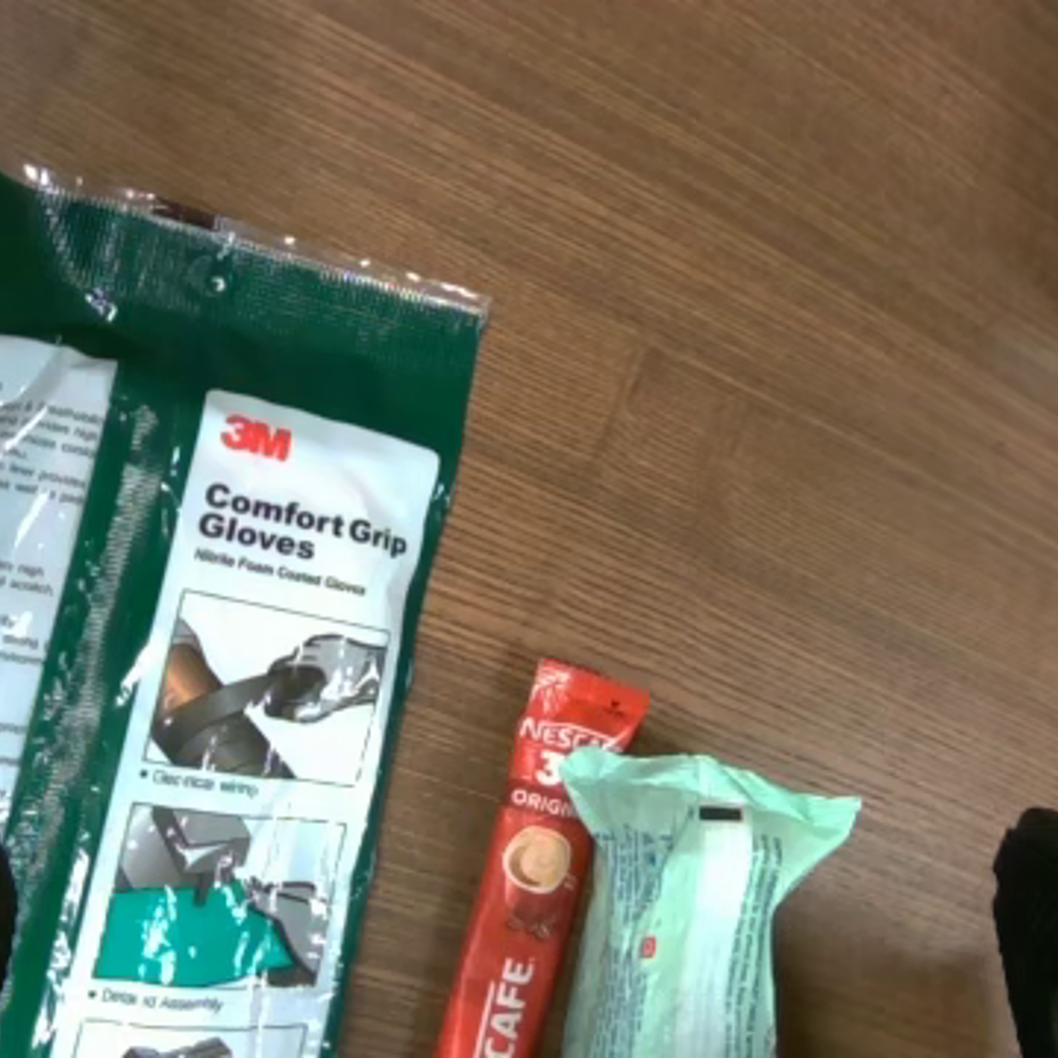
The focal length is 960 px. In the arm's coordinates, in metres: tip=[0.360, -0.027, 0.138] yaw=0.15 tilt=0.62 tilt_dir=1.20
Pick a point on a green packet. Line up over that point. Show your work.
Green packet: pixel (133, 471)
Spot straight below the gripper: (311, 716)
Offset right in the picture ≈ -0.040 m
Offset up in the picture ≈ 0.055 m
Picture right, in the arm's axes = (cos(yaw), sin(yaw)) = (cos(0.15), sin(0.15)) = (0.989, 0.149)
Picture up, in the arm's axes = (-sin(yaw), cos(yaw)) = (-0.149, 0.989)
Move = offset right * picture right + offset up * picture up = -0.040 * (0.989, 0.149) + 0.055 * (-0.149, 0.989) = (-0.048, 0.048) m
Goal = tip + move = (0.360, -0.027) + (-0.048, 0.048) = (0.312, 0.021) m
Length of the move = sqrt((-0.048)^2 + 0.048^2) = 0.068 m
Already lined up (within 0.02 m)? 0.068 >= 0.02, so no
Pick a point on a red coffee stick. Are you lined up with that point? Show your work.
Red coffee stick: pixel (583, 706)
Spot straight below the gripper: (311, 716)
Offset right in the picture ≈ 0.072 m
Offset up in the picture ≈ -0.001 m
Picture right, in the arm's axes = (cos(yaw), sin(yaw)) = (cos(0.15), sin(0.15)) = (0.989, 0.149)
Picture up, in the arm's axes = (-sin(yaw), cos(yaw)) = (-0.149, 0.989)
Move = offset right * picture right + offset up * picture up = 0.072 * (0.989, 0.149) + (-0.001) * (-0.149, 0.989) = (0.071, 0.010) m
Goal = tip + move = (0.360, -0.027) + (0.071, 0.010) = (0.431, -0.017) m
Length of the move = sqrt(0.071^2 + 0.010^2) = 0.072 m
Lined up (within 0.02 m)? 0.072 >= 0.02, so no
